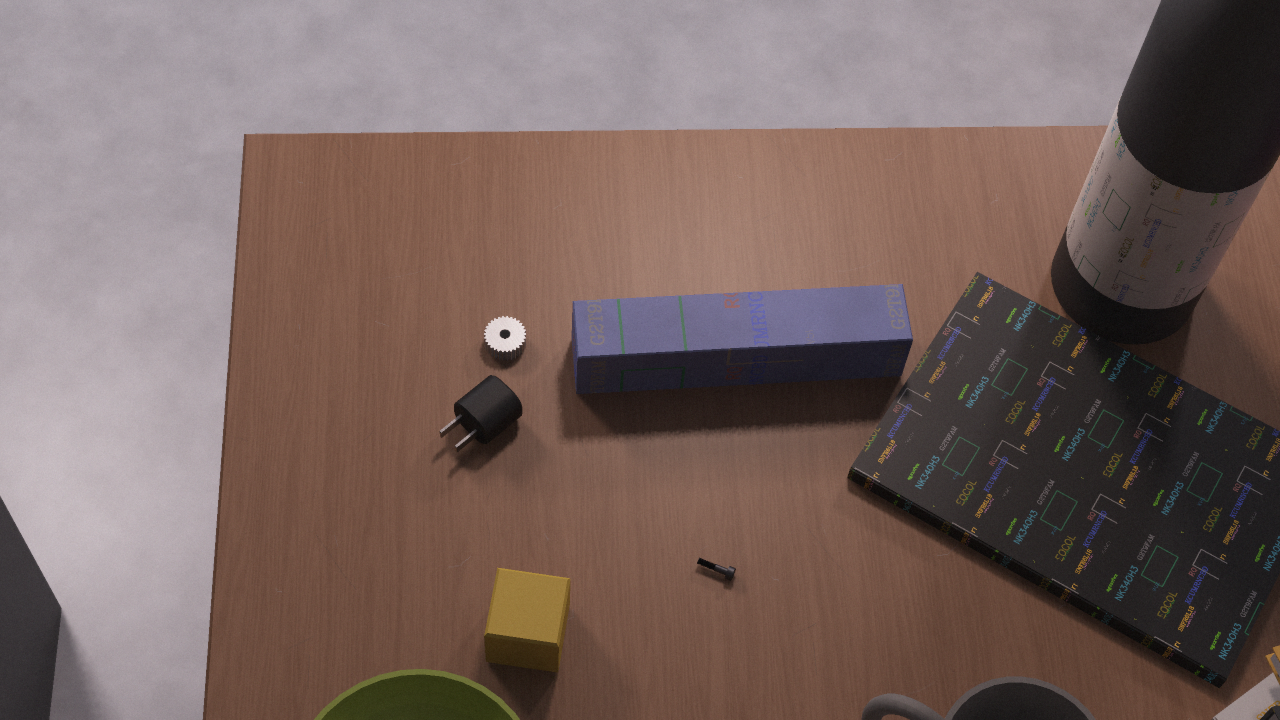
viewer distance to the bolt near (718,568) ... 1054 millimetres
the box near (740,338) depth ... 1085 millimetres
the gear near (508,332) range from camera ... 1121 millimetres
